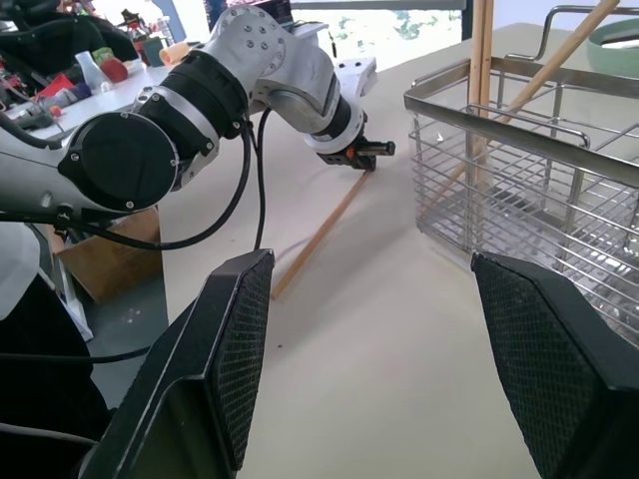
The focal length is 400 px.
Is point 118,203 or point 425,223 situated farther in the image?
point 425,223

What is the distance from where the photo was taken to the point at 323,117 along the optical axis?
360mm

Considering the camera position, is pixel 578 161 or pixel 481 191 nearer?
pixel 578 161

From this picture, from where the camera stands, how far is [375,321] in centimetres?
30.9

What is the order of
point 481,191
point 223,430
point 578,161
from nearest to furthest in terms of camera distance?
point 223,430, point 578,161, point 481,191

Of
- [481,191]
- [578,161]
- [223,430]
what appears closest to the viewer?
[223,430]

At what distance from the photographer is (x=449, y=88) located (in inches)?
11.85

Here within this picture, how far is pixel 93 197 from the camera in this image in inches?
9.72

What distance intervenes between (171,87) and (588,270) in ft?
0.971

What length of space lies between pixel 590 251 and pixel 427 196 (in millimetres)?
134

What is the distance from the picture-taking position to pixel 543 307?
0.226 feet

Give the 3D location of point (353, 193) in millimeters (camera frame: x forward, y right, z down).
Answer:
(448, 46, -53)

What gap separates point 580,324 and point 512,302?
17mm

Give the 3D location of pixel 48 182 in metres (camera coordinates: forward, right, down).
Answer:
(0.246, -0.168, -0.037)

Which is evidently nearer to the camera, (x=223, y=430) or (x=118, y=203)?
(x=223, y=430)

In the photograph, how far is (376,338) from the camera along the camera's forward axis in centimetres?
29.6

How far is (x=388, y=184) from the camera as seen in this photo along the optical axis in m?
0.449

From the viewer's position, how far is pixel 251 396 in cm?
7.7

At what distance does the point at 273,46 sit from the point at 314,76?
0.043 meters

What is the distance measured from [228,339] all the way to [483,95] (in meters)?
0.319

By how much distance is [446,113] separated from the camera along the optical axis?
0.260 metres

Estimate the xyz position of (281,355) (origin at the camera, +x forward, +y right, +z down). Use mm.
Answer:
(303, -25, 89)

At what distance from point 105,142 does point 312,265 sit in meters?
0.202
